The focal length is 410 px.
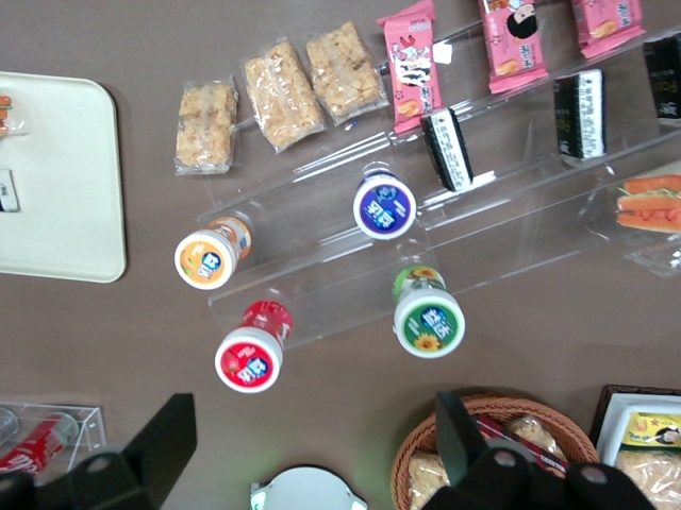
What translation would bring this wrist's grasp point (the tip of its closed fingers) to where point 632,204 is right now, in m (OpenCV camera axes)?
(0.259, -0.098, 0.198)

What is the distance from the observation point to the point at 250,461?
2.160 ft

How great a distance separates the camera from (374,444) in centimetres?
63.5

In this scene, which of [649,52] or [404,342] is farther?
[649,52]

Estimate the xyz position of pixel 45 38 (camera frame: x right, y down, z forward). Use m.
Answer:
(-0.364, -0.264, 0.494)

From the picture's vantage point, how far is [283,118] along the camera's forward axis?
0.464 meters

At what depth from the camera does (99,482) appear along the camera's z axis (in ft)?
0.292

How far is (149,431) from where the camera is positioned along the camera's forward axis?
111mm

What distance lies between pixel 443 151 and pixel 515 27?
0.525ft

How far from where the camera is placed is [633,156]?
0.360 m

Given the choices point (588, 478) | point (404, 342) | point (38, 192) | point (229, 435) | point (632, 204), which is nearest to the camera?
point (588, 478)

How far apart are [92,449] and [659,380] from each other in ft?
2.868

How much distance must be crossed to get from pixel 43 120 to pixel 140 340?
32.2cm

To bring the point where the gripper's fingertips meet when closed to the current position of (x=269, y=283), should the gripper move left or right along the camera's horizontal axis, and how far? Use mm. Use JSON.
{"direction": "left", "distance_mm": 66}

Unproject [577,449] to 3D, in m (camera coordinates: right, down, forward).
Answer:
(0.322, 0.270, 0.563)

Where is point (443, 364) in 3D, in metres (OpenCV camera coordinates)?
(0.141, 0.158, 0.590)

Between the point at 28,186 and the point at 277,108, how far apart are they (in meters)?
0.364

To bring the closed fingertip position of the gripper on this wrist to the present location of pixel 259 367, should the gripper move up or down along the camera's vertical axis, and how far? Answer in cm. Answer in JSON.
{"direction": "down", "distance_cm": 4.0}

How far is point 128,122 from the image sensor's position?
516mm

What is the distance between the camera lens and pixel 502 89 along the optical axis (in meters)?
0.433

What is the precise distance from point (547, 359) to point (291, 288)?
1.306 feet

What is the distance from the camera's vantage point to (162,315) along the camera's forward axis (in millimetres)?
591

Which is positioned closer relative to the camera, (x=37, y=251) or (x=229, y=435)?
(x=37, y=251)

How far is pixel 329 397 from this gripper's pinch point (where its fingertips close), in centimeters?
48.7

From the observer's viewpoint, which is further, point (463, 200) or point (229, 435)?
point (229, 435)

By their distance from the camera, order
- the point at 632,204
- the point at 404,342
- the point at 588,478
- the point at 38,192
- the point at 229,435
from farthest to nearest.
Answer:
the point at 229,435, the point at 38,192, the point at 632,204, the point at 404,342, the point at 588,478

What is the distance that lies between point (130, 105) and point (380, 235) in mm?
375
